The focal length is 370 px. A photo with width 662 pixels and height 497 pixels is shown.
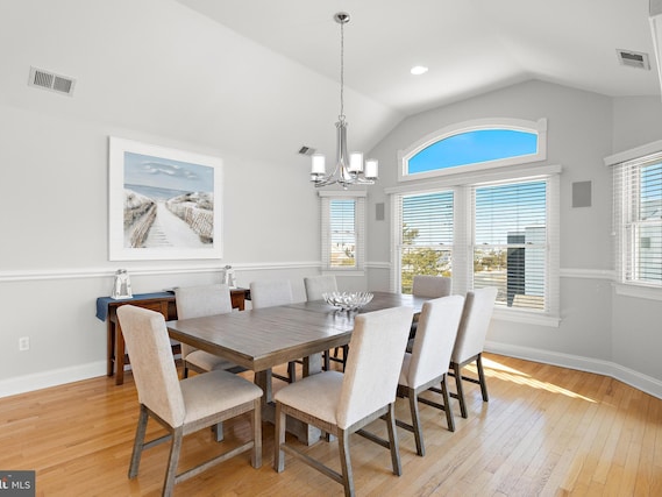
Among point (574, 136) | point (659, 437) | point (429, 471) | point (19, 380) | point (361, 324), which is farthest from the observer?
point (574, 136)

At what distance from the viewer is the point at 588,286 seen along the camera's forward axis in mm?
4004

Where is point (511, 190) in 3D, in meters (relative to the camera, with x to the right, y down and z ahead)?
(2.21, -0.71, 4.61)

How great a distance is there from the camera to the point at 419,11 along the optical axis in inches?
122

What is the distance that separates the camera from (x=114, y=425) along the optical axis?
272 cm

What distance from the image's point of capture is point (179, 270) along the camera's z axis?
4.33 metres

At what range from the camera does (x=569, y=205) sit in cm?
412

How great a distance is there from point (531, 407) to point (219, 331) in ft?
8.45

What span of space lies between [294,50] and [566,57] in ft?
8.18

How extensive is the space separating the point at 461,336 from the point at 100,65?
149 inches

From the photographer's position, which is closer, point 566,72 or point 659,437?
point 659,437

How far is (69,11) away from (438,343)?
359 cm

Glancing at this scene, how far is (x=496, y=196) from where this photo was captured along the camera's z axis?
475 cm

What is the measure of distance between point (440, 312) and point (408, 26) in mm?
2541

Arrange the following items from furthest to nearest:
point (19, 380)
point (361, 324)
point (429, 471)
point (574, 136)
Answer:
point (574, 136), point (19, 380), point (429, 471), point (361, 324)

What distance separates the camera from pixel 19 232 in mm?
3282

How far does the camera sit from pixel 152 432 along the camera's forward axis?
8.57 ft

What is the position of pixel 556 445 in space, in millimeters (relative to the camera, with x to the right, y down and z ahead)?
(1506, 1313, 2517)

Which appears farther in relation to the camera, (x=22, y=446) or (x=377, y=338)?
(x=22, y=446)

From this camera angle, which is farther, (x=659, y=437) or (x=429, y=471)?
(x=659, y=437)

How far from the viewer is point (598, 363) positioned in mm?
3916

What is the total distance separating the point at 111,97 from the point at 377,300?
125 inches

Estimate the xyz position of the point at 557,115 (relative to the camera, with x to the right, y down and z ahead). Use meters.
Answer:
(2.52, -1.47, 4.19)
